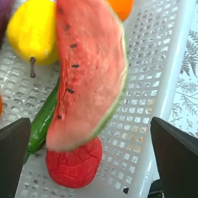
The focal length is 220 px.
The depth of the point at (116, 171) is 0.242 meters.
Along the camera's viewing axis, the lemon near (33, 30) is 0.215 meters out.
The range from the camera to the point at (4, 112) is 0.271 meters.
